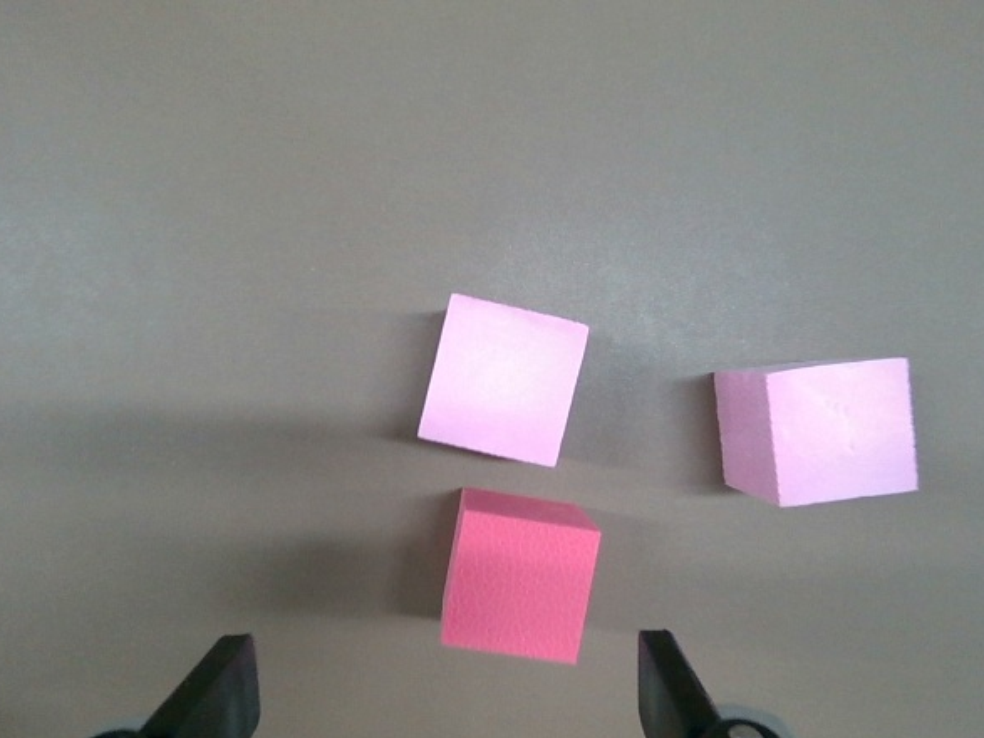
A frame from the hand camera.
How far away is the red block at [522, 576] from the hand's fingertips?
112 millimetres
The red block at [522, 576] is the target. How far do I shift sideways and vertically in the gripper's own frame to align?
right: 25 millimetres / down: 24 millimetres
